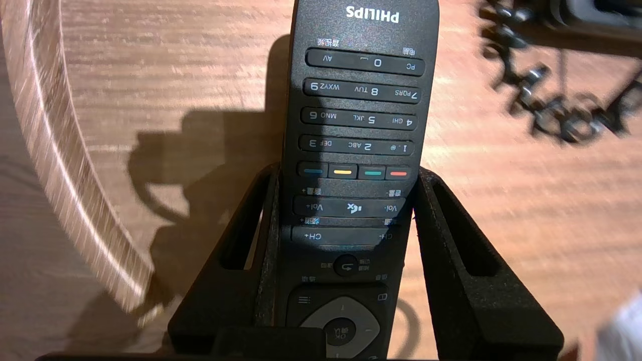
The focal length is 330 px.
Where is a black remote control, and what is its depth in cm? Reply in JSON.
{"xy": [364, 43], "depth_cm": 8.7}
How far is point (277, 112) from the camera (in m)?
0.168
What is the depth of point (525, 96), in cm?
18.9
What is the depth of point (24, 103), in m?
0.142
